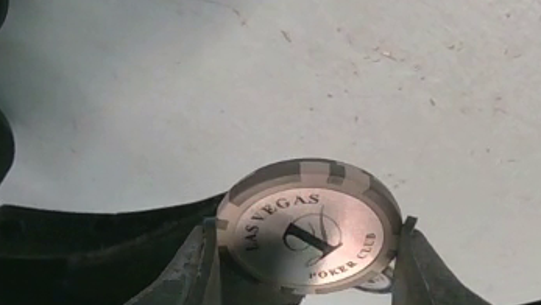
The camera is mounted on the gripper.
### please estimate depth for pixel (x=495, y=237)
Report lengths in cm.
33.1

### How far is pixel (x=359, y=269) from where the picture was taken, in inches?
6.0

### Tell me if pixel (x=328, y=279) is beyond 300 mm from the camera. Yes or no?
no

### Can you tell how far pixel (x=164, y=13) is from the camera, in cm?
26.7

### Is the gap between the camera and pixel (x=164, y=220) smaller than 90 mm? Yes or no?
no

